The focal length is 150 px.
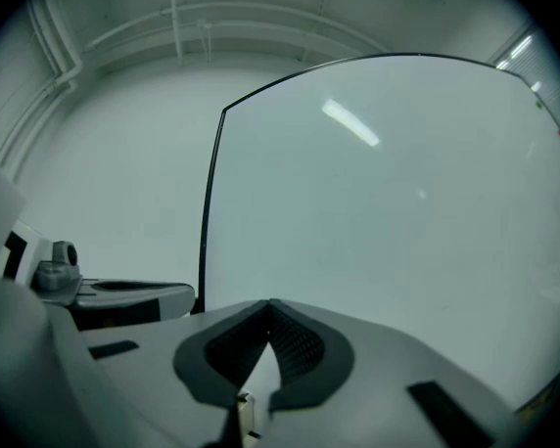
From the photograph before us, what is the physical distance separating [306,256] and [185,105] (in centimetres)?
93.3

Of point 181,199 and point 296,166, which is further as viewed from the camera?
point 181,199

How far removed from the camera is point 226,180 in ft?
0.980

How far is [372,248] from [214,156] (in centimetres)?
38.7

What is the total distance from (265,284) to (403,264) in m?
0.188

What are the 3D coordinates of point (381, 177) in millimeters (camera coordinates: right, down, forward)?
(140, -64, 179)

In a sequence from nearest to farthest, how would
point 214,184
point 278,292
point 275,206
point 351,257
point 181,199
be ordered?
point 351,257
point 278,292
point 275,206
point 214,184
point 181,199

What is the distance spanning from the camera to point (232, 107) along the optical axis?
376mm

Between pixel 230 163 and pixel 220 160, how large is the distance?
0.137ft

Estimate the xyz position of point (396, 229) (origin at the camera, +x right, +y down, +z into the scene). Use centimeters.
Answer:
(14.6, 0.6, 16.0)

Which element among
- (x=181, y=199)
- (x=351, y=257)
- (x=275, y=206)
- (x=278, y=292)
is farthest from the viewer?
(x=181, y=199)

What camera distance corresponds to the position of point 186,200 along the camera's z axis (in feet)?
1.347

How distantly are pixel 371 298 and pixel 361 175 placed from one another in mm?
163

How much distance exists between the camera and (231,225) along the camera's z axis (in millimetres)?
264

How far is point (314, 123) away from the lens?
24.1 cm

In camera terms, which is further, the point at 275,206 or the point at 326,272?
the point at 275,206

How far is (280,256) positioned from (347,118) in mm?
260

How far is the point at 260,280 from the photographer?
0.712 ft

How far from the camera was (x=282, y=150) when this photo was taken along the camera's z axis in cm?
25.6

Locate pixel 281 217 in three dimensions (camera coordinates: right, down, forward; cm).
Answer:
(0.2, -1.0, 22.7)

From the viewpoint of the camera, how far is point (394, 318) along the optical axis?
136 mm

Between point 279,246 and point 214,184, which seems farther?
point 214,184

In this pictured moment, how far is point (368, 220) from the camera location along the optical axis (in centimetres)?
17.7
